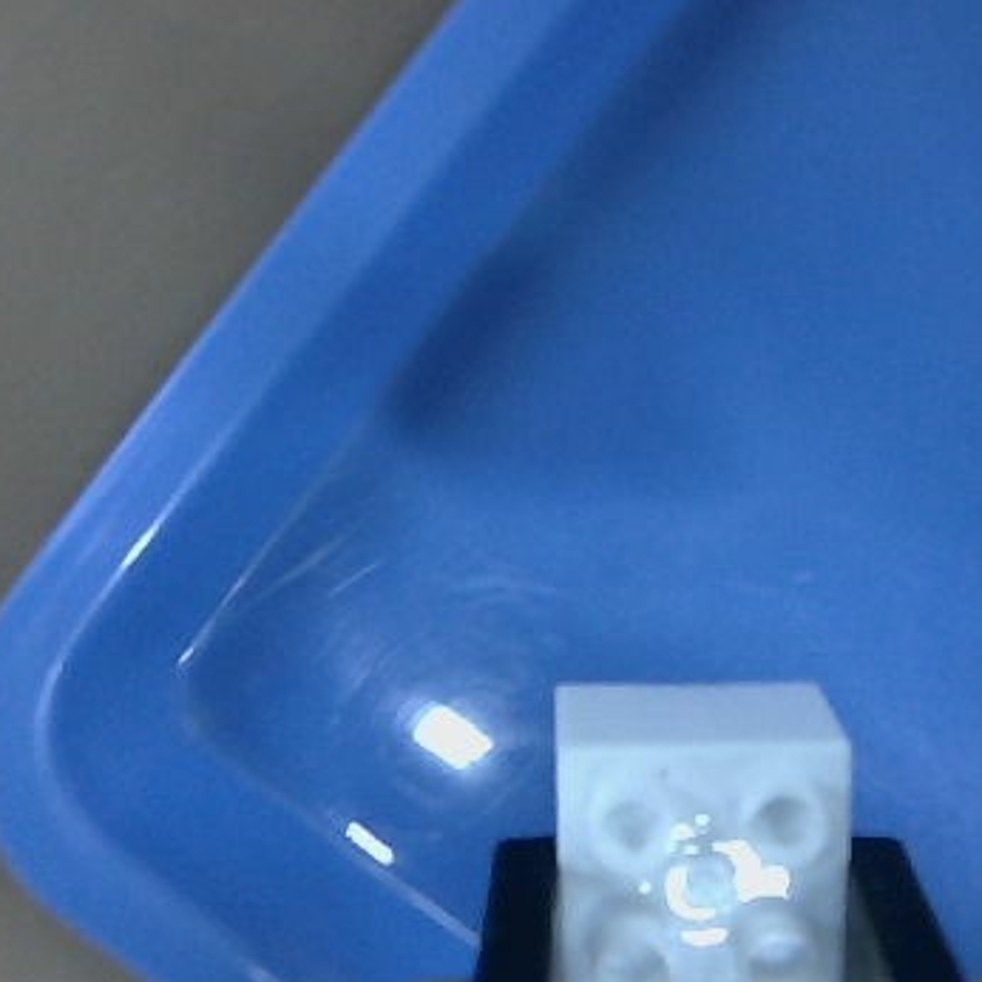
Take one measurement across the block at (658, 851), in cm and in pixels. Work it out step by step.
True size ≈ 3.2 cm
Endpoints: (557, 851), (847, 851)
Size in the image = 847 − 557 = 290 px
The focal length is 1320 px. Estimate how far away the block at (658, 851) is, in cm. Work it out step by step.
Distance = focal length × true size / size in the image = 1320 × 3.2 / 290 = 14.6 cm
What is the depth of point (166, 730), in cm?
23.1
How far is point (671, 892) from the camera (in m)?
0.144
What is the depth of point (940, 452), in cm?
23.3
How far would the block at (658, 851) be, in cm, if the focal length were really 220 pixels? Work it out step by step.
Distance = focal length × true size / size in the image = 220 × 3.2 / 290 = 2.4 cm
